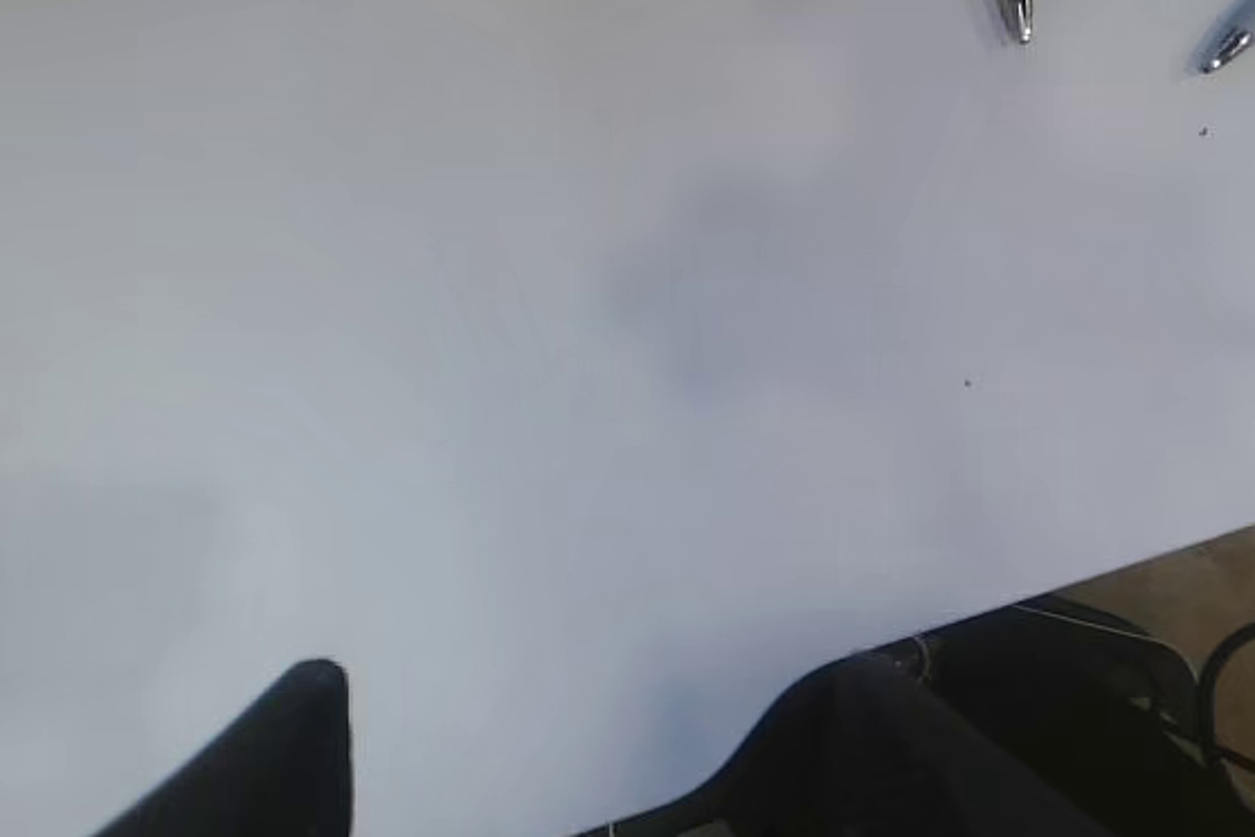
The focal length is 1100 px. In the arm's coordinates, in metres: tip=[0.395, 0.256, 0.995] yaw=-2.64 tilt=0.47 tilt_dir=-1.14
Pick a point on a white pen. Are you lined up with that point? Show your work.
White pen: at (1015, 21)
Where the gripper would land: (552, 621)
Error right in the image ≈ 0.149 m
Error up in the image ≈ 0.195 m
Image right, in the arm's axes = (cos(yaw), sin(yaw)) = (cos(-2.64), sin(-2.64)) = (-0.877, -0.481)
Image up, in the arm's axes = (-sin(yaw), cos(yaw)) = (0.481, -0.877)
Move = error right × image right + error up × image up = 0.149 × (-0.877, -0.481) + 0.195 × (0.481, -0.877) = (-0.037, -0.243) m
Goal = tip + move = (0.395, 0.256) + (-0.037, -0.243) = (0.358, 0.013) m
Length of the move = √((-0.037)² + (-0.243)²) = 0.246 m
Lined up (within 0.02 m)? 0.246 ≥ 0.02, so no
